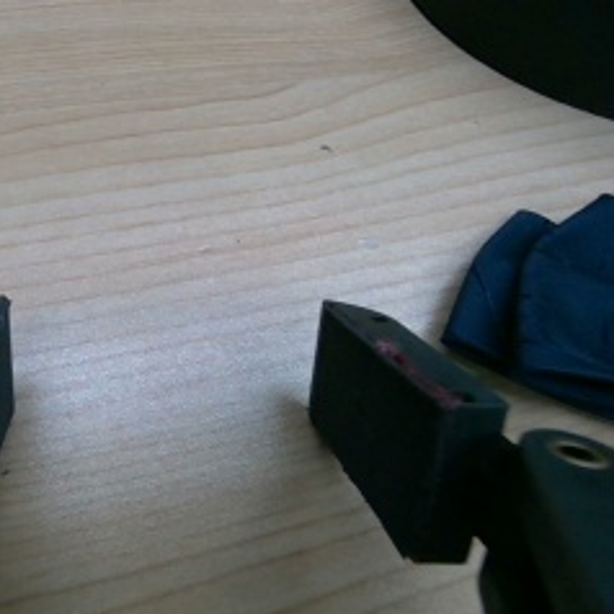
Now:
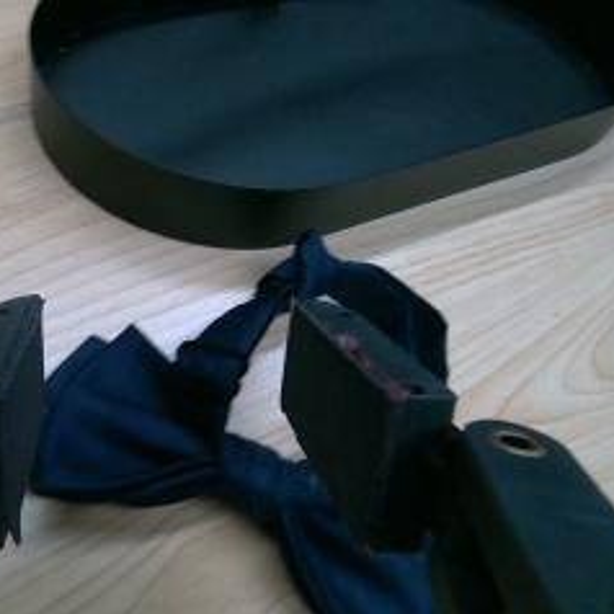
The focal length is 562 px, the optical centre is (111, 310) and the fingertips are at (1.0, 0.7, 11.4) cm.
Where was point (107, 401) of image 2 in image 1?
[596, 279]
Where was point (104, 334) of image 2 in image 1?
[540, 211]
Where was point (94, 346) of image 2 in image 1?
[535, 223]
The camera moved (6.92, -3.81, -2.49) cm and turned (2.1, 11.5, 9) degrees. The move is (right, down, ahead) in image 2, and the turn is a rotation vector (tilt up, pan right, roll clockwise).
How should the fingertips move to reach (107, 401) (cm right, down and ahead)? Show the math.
In image 1: (596, 279)
Lens distortion: small
Corrected for the turn = (596, 279) rotated by (-2.1, -11.5, -9) degrees = (418, 245)
Parallax in x = 418 - 107 = 311 px
Pixels from centre = 418 - 111 = 307 px
Depth = (focal length · move right - pixels from centre · move ahead) / parallax = (562 · 6.92 - 307 · (-2.49)) / 311 = (3889.04 - (-764.43)) / 311 = 4653.47 / 311 = 15.0 cm
Right of the camera = (x - centre x) · depth / focal length = (107 - 111) · 15.0 / 562 = -0.1 cm
Down from the camera = (y - centre y) · depth / focal length = (401 - 310) · 15.0 / 562 = 2.4 cm
From the fingertips = (right, down, depth) - fingertips = (-0.1, 2.4, 15.0) - (1.0, 0.7, 11.4) = (-1.1, 1.7, 3.6) cm
Would the fingertips close on that exact spot? no
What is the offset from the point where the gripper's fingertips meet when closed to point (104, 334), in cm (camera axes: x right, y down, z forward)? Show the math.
In image 1: (540, 211)
Lens distortion: small
Corrected for the turn = (540, 211) rotated by (-2.1, -11.5, -9) degrees = (366, 192)
Parallax in x = 366 - 104 = 262 px
Pixels from centre = 366 - 111 = 255 px
Depth = (focal length · move right - pixels from centre · move ahead) / parallax = (562 · 6.92 - 255 · (-2.49)) / 262 = (3889.04 - (-634.95)) / 262 = 4523.99 / 262 = 17.3 cm
Right of the camera = (x - centre x) · depth / focal length = (104 - 111) · 17.3 / 562 = -0.2 cm
Down from the camera = (y - centre y) · depth / focal length = (334 - 310) · 17.3 / 562 = 0.7 cm
From the fingertips = (right, down, depth) - fingertips = (-0.2, 0.7, 17.3) - (1.0, 0.7, 11.4) = (-1.2, 0.0, 5.9) cm
Would the fingertips close on that exact spot? no
